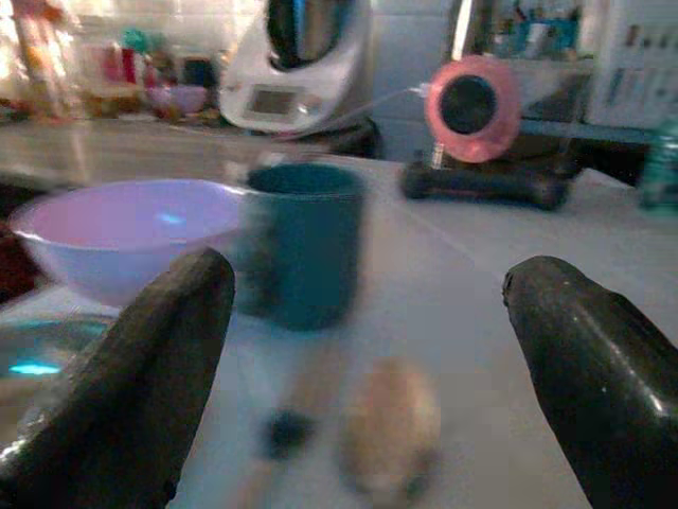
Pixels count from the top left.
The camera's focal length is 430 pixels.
camera-to-thin utensil @ (292,419) distance = 199 millimetres
the wooden spoon @ (389,423) depth estimate = 196 millimetres
range to the spot at pixel (262,106) = 841 millimetres
the spot at pixel (286,407) depth (from camera) = 205 millimetres
shallower of the spot at pixel (74,110) and the spot at pixel (445,235) = The spot at pixel (445,235)
the thin utensil @ (292,419) to the spot at pixel (262,106) straight line = 745 millimetres
nearer the camera, the spot at pixel (446,94) or the spot at pixel (51,257) = The spot at pixel (51,257)
camera depth of the spot at pixel (38,251) = 232 millimetres
